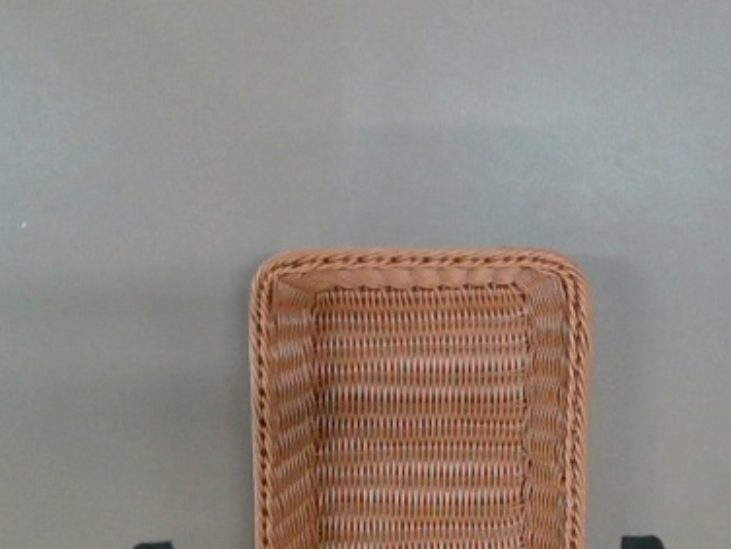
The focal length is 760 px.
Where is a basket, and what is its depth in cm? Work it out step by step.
Location: (420, 376)
Edge pixels: (255, 472), (582, 472)
Span in the image = 582 - 255 = 327 px
Real span ≈ 23.9 cm
Depth = focal length * real span / span in the image = 760 * 23.9 / 327 = 55.5 cm
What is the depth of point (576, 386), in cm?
54.3
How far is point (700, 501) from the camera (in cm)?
61.2
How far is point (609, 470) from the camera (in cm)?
60.9
